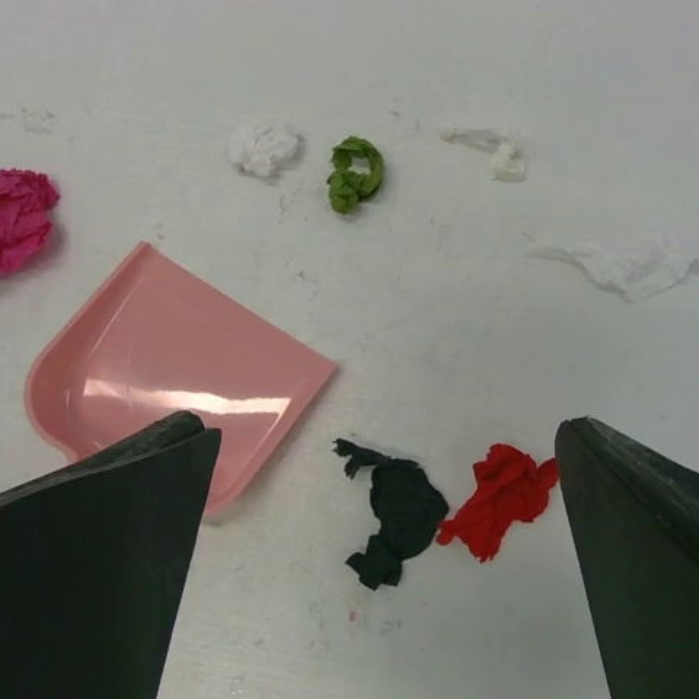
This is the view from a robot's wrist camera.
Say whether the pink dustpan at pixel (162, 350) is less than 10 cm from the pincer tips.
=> no
